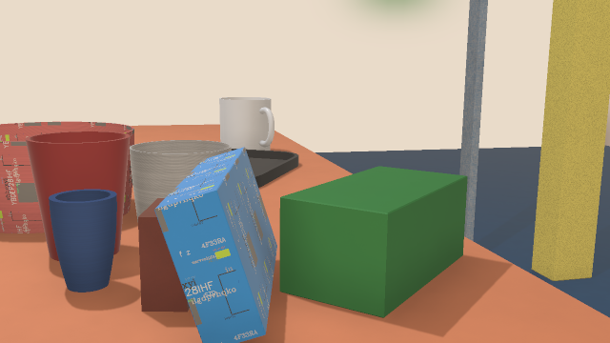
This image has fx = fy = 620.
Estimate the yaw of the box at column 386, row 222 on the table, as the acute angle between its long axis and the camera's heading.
Approx. 32 degrees.
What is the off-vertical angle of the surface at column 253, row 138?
Approx. 1 degree.
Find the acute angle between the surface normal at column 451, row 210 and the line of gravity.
Approx. 90 degrees.
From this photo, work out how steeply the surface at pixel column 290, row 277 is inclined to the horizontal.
Approx. 90 degrees.
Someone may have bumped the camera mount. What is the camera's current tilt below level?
Approx. 10 degrees.
